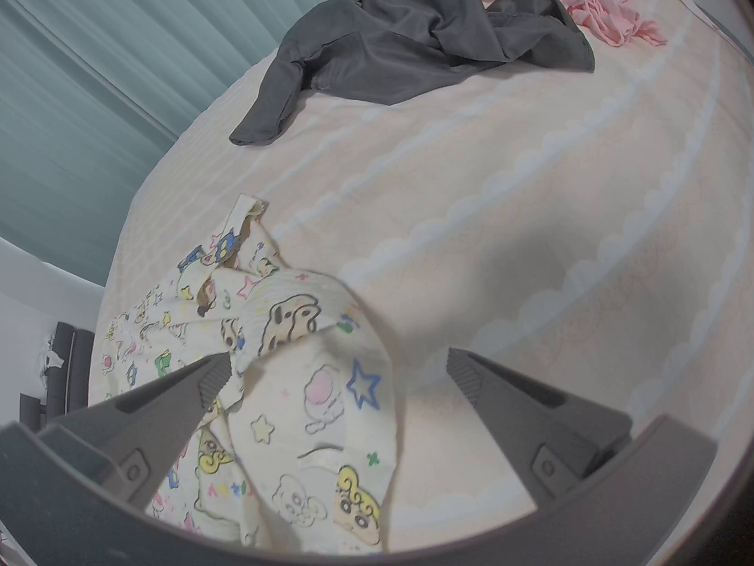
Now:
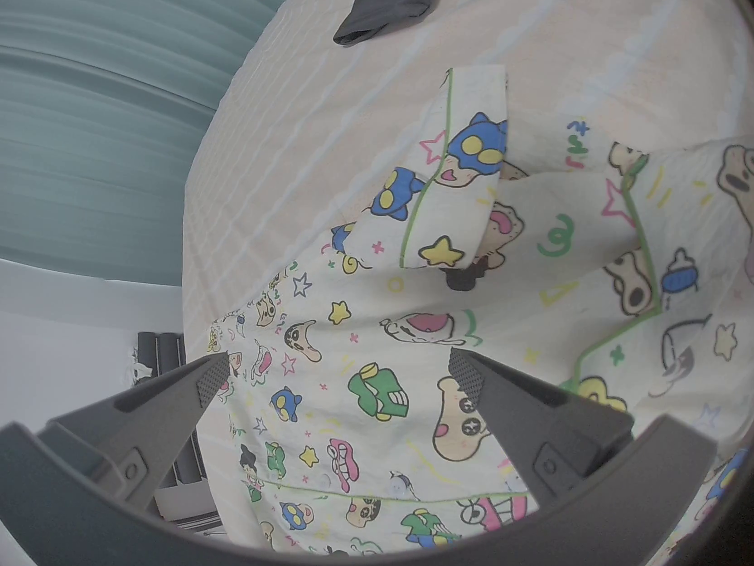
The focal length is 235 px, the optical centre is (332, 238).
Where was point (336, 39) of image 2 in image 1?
[231, 139]
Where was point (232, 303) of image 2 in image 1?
[128, 306]
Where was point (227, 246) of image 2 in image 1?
[138, 264]
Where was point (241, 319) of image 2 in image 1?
[127, 317]
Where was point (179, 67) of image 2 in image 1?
[159, 90]
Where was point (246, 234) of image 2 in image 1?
[149, 259]
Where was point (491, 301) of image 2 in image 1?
[200, 324]
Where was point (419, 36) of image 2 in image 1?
[261, 156]
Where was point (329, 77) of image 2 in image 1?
[222, 164]
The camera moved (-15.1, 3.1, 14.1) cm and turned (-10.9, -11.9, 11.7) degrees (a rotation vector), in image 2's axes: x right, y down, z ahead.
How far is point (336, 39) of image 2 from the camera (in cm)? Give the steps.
In image 1: (231, 139)
Lens distortion: too large to triangulate
Estimated depth ≈ 24.2 cm
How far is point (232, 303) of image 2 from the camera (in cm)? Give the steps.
In image 1: (128, 306)
Lens distortion: too large to triangulate
Estimated depth ≈ 35.7 cm
